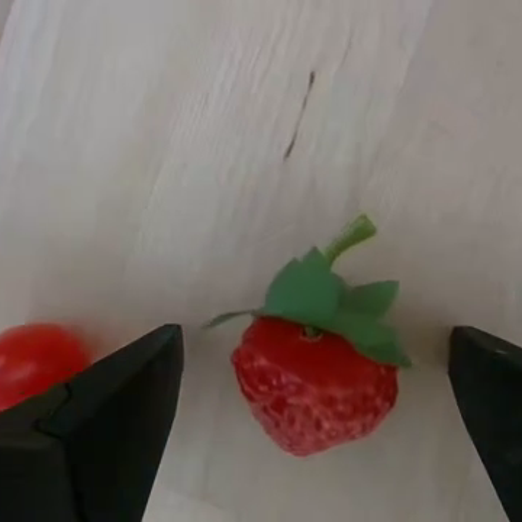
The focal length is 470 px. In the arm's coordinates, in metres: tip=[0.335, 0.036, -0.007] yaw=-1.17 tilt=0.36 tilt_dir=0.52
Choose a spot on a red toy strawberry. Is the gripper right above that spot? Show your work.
Red toy strawberry: at (311, 384)
Where the gripper would land: (304, 347)
Gap right in the picture ≈ 0.001 m
Gap up in the picture ≈ -0.004 m
Picture right, in the arm's axes = (cos(yaw), sin(yaw)) = (cos(-1.17), sin(-1.17)) = (0.390, -0.921)
Picture up, in the arm's axes = (-sin(yaw), cos(yaw)) = (0.921, 0.390)
Move = gap right × picture right + gap up × picture up = 0.001 × (0.390, -0.921) + (-0.004) × (0.921, 0.390) = (-0.003, -0.002) m
Goal = tip + move = (0.335, 0.036) + (-0.003, -0.002) = (0.332, 0.034) m
Length of the move = √((-0.003)² + (-0.002)²) = 0.004 m
Lined up (within 0.02 m)? 0.004 < 0.02, so yes
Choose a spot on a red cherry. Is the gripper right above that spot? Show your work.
Red cherry: at (22, 367)
Where the gripper would land: (304, 347)
Gap right in the picture ≈ -0.057 m
Gap up in the picture ≈ -0.002 m
Picture right, in the arm's axes = (cos(yaw), sin(yaw)) = (cos(-1.17), sin(-1.17)) = (0.390, -0.921)
Picture up, in the arm's axes = (-sin(yaw), cos(yaw)) = (0.921, 0.390)
Move = gap right × picture right + gap up × picture up = -0.057 × (0.390, -0.921) + (-0.002) × (0.921, 0.390) = (-0.024, 0.052) m
Goal = tip + move = (0.335, 0.036) + (-0.024, 0.052) = (0.311, 0.088) m
Length of the move = √((-0.024)² + 0.052²) = 0.057 m
Lined up (within 0.02 m)? 0.057 ≥ 0.02, so no
